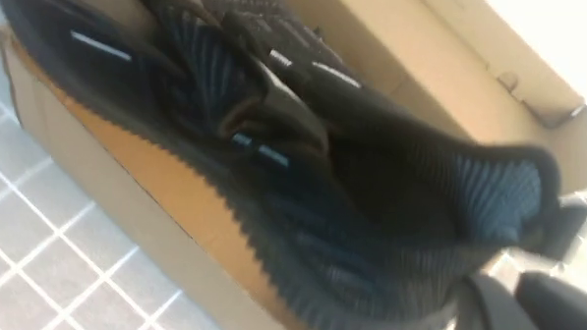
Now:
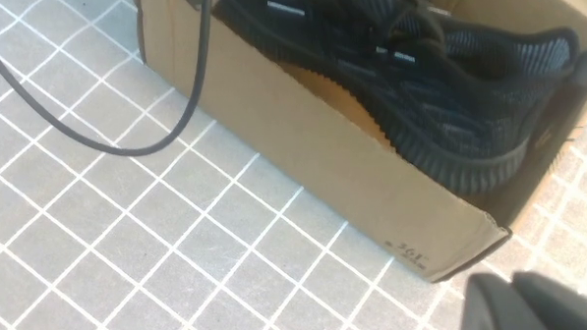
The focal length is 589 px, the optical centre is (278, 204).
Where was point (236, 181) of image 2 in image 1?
[108, 278]
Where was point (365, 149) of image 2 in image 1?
[236, 295]
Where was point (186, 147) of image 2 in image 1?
[55, 233]
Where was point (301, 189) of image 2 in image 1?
[179, 292]
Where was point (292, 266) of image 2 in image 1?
out of view
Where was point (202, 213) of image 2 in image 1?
[61, 314]
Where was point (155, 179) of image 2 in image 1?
[12, 268]
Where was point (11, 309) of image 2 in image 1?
out of view
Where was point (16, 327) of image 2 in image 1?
out of view
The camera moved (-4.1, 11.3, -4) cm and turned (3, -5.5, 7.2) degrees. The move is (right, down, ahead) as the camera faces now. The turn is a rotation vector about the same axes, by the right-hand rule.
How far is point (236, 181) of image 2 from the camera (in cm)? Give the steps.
In image 1: (108, 278)
Lens distortion: small
With the camera's turn undone = (108, 278) rotated by (-3, 5.5, -7.2) degrees = (179, 325)
Disparity in y = 325 - 181 = 144 px
Pixels from centre = 325 - 204 = 121 px
Depth = (focal length * move down - pixels from centre * move ahead) / disparity = (589 * 11.3 - 121 * (-4)) / 144 = (6655.7 - (-484)) / 144 = 7139.7 / 144 = 49.6 cm
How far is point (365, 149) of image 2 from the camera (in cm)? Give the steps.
In image 1: (236, 295)
Lens distortion: small
With the camera's turn undone = (236, 295) rotated by (-3, 5.5, -7.2) degrees = (306, 328)
Disparity in y = 328 - 149 = 179 px
Pixels from centre = 328 - 204 = 124 px
Depth = (focal length * move down - pixels from centre * move ahead) / disparity = (589 * 11.3 - 124 * (-4)) / 179 = (6655.7 - (-496)) / 179 = 7151.7 / 179 = 40.0 cm
